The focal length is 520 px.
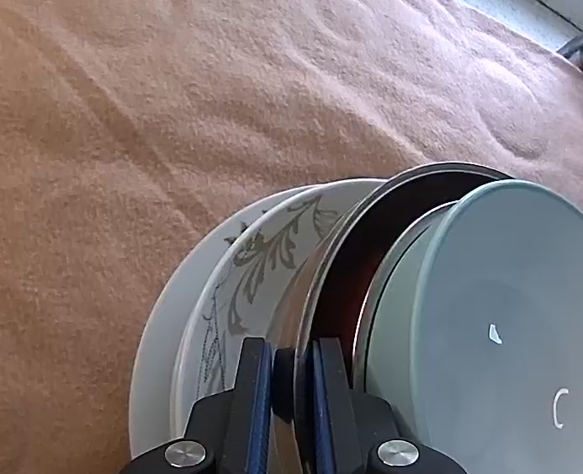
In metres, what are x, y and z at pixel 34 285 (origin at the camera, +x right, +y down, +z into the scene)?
(-0.103, 0.020, 0.189)

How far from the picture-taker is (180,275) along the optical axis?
188mm

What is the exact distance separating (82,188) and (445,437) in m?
0.172

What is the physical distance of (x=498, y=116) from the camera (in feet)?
1.126

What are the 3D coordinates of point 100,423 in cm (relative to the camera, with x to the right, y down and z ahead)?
(-7.4, 7.3, 18.3)

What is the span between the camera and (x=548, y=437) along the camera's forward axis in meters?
0.134

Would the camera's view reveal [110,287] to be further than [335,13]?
No

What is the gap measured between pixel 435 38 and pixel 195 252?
25.3cm

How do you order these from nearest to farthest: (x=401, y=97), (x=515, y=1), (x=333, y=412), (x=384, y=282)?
(x=333, y=412)
(x=384, y=282)
(x=401, y=97)
(x=515, y=1)

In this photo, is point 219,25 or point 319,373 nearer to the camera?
point 319,373

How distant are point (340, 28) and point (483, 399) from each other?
25.0cm

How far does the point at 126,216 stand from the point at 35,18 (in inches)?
4.63

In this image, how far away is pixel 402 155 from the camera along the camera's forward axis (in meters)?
0.281

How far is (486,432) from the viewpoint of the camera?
0.129 meters

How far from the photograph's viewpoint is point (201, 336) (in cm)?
16.0

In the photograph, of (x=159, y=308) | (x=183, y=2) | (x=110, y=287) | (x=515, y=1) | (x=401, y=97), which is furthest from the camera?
(x=515, y=1)

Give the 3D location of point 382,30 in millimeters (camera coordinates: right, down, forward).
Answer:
(61, -137, 322)

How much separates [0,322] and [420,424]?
0.163m

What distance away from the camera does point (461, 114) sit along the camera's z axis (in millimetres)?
319

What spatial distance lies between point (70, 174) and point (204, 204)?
0.203ft

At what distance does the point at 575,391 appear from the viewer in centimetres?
14.1

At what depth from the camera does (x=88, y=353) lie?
19.0cm

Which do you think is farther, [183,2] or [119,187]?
[183,2]
